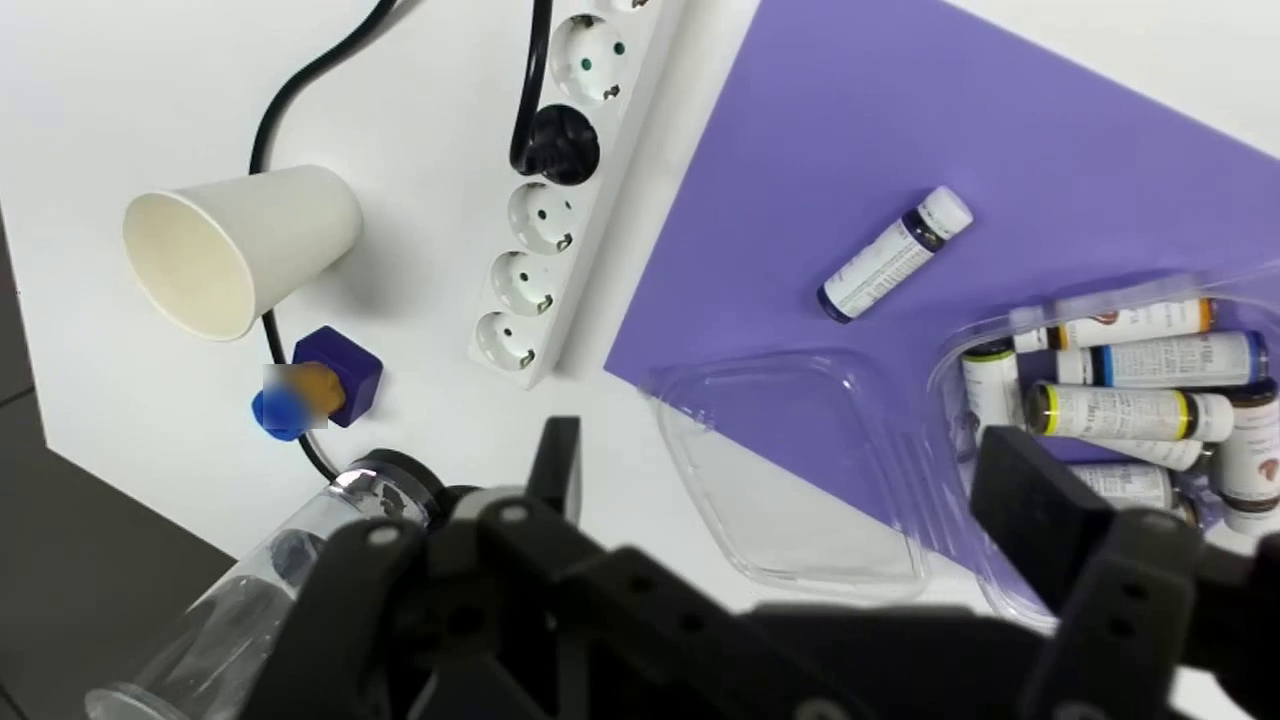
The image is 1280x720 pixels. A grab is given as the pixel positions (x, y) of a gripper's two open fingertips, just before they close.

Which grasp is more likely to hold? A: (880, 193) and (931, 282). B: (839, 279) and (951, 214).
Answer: A

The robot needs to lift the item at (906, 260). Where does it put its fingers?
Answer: [[858, 219], [923, 280]]

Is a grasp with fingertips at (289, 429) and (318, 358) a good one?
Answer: Yes

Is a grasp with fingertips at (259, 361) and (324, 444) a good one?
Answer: Yes

